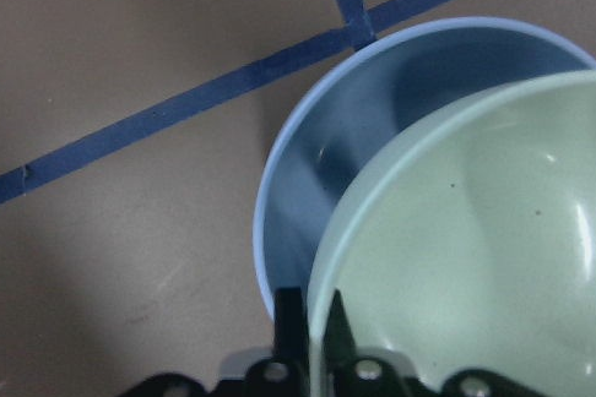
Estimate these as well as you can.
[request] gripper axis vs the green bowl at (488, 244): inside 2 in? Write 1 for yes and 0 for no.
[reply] 0
